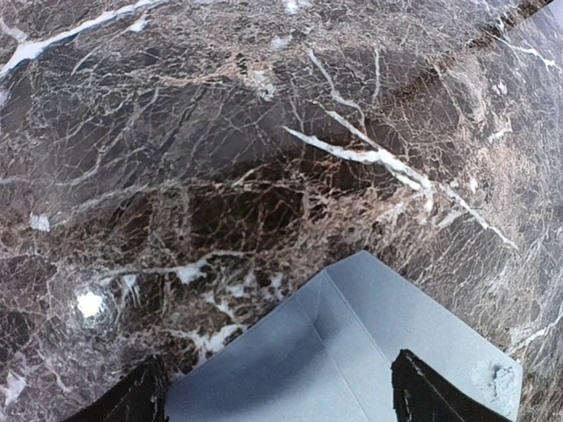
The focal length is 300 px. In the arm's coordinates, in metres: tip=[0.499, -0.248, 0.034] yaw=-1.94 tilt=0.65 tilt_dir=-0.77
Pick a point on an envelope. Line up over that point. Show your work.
Envelope: at (315, 362)
Going straight down, the gripper lands at: (270, 359)
Error right in the image ~ 0.019 m
Error up in the image ~ -0.004 m
Image right, in the arm's axes = (cos(yaw), sin(yaw)) = (cos(-1.94), sin(-1.94)) = (-0.361, -0.933)
Image up, in the arm's axes = (-sin(yaw), cos(yaw)) = (0.933, -0.361)
Move = error right * image right + error up * image up = 0.019 * (-0.361, -0.933) + (-0.004) * (0.933, -0.361) = (-0.011, -0.016) m
Goal = tip + move = (0.499, -0.248) + (-0.011, -0.016) = (0.488, -0.264) m
Length of the move = sqrt((-0.011)**2 + (-0.016)**2) = 0.019 m
Lined up already (within 0.02 m)? 0.019 < 0.02, so yes
